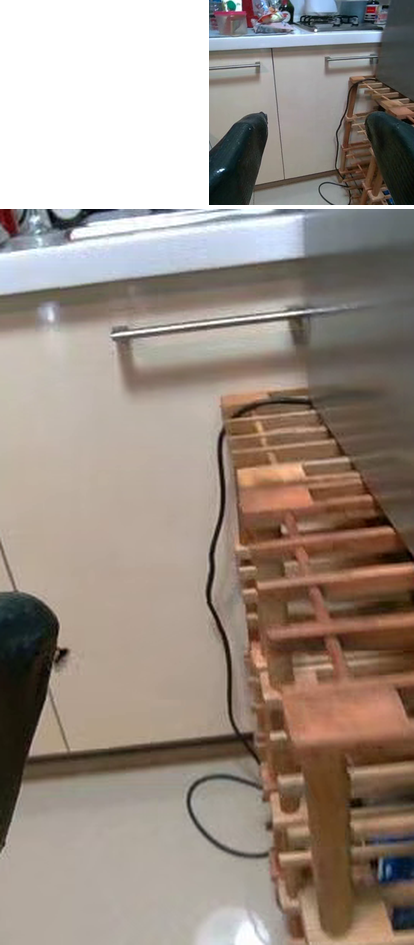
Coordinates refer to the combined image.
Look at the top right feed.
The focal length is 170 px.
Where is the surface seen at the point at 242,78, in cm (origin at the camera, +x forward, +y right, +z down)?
(59.2, -23.9, -8.4)

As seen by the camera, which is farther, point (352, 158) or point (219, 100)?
point (352, 158)

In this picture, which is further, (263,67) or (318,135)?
(318,135)

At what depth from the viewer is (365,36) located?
61.8 cm

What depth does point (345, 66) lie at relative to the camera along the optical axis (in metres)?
0.661

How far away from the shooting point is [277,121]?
2.334 ft

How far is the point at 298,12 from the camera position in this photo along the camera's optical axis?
3.402 feet

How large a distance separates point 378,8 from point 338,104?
1.838ft

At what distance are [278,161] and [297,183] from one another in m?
0.224

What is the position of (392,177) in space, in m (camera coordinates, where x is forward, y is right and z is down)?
(0.076, 0.035, 0.033)

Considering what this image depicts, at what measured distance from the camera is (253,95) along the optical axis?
630mm

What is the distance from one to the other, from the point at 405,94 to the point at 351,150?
0.405m

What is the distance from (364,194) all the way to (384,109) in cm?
34.1

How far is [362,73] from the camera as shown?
2.274ft

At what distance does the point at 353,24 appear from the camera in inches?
26.55

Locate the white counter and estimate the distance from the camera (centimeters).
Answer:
[273,41], 55.6 centimeters

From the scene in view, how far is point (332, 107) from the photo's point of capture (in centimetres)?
74.2
